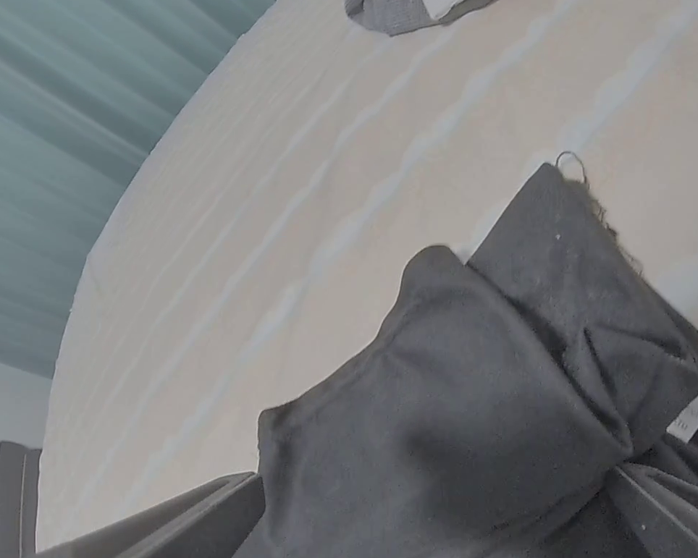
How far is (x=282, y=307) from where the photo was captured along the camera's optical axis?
0.789 feet

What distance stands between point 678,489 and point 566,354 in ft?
0.179

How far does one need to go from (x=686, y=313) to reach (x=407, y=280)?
0.363 feet

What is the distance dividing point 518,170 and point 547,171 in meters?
0.031

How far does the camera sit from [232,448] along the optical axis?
8.80 inches

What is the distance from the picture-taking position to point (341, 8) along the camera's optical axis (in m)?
0.455

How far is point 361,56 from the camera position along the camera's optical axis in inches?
12.90

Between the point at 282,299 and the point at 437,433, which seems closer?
the point at 437,433

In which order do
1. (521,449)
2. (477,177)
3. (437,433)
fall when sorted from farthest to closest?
(477,177) > (437,433) > (521,449)

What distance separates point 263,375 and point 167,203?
514mm

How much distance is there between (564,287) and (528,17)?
0.195m

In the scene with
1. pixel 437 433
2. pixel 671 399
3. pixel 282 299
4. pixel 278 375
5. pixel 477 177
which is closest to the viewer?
pixel 671 399

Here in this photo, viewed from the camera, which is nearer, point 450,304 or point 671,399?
point 671,399

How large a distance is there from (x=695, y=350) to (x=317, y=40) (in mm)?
514

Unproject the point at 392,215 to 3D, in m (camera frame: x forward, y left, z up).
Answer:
(0.203, -0.023, 0.035)

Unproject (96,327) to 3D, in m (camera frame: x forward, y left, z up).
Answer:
(0.721, 0.526, -0.095)

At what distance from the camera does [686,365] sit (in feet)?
0.250

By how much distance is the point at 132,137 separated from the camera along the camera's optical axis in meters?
1.404

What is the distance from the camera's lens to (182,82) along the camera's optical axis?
132.1 cm

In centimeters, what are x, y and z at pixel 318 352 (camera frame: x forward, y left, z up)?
(20.1, 1.7, -3.9)

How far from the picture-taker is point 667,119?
4.44 inches

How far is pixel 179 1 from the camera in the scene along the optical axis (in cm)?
112.7

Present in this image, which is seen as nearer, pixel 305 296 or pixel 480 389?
pixel 480 389
